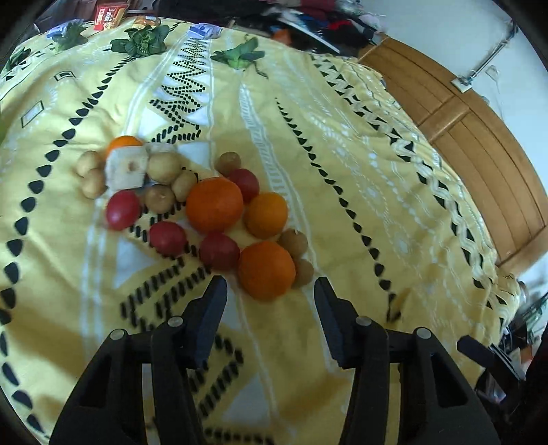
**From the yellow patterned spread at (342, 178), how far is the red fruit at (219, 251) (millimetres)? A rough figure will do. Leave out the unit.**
212

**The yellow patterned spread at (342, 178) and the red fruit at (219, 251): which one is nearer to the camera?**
red fruit

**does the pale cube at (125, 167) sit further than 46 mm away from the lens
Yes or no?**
Yes

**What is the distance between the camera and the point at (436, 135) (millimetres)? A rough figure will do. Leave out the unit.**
617

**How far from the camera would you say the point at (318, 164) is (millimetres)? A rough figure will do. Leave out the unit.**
279

